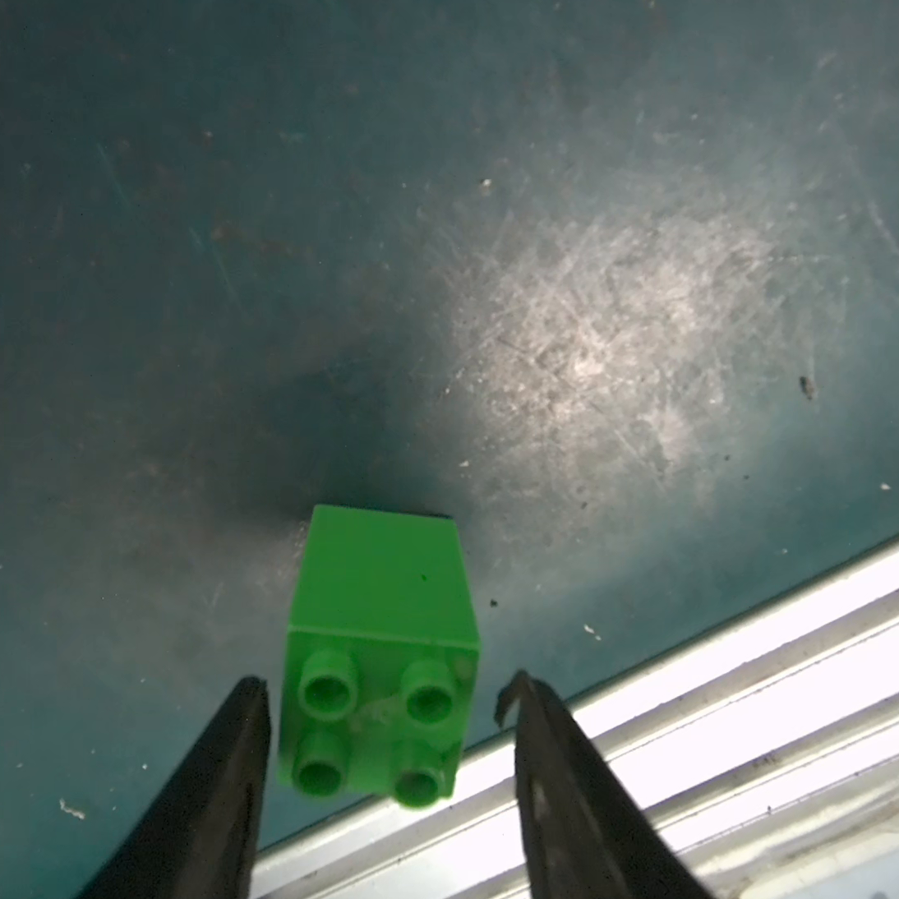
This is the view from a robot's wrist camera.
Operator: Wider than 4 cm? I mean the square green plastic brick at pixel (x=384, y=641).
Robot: Nope
